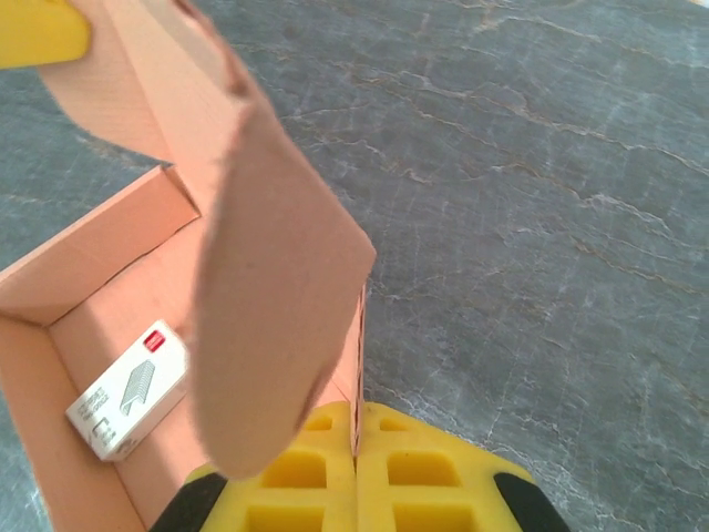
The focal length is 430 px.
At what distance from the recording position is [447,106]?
25.3cm

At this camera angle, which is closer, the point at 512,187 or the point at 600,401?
the point at 600,401

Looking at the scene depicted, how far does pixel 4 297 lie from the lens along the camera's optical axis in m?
0.197

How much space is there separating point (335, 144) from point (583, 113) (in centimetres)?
14.0

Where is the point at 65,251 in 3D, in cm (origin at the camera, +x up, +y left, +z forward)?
(0.5, 13.9, 20.3)

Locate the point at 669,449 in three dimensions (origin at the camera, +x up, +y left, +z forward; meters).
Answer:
(-0.074, -0.124, 0.171)

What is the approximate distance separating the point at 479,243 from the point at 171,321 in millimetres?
160

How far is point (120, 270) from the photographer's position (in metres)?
0.231

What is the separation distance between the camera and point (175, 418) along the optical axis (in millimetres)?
196

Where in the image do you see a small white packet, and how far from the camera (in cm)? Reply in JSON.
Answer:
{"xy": [129, 390], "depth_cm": 19.0}

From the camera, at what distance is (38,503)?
0.633 feet

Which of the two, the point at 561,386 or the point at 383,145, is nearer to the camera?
the point at 561,386

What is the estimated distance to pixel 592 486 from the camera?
169 mm

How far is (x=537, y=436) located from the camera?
17.8 centimetres

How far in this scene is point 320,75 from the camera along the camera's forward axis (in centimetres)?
27.5

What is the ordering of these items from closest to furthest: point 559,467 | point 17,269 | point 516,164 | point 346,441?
point 346,441, point 559,467, point 17,269, point 516,164

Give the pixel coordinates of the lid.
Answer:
[266,288]

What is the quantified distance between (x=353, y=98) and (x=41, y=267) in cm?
18.9

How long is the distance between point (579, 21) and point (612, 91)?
0.059 meters
